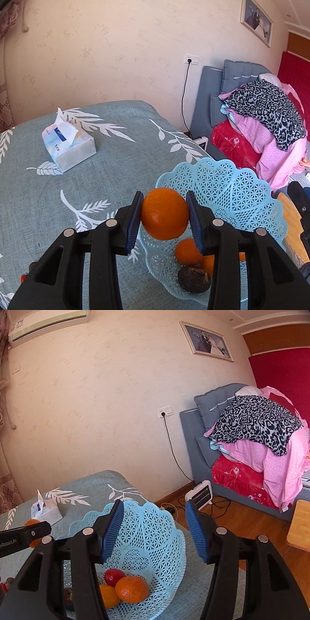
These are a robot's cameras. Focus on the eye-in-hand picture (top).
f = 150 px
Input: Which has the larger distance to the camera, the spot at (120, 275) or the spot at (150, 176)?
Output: the spot at (150, 176)
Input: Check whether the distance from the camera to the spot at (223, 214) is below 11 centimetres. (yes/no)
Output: no
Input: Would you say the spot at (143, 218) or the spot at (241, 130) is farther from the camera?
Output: the spot at (241, 130)
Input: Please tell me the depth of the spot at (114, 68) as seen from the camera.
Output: 89.5 centimetres
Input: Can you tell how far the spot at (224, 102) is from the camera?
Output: 123.1 centimetres
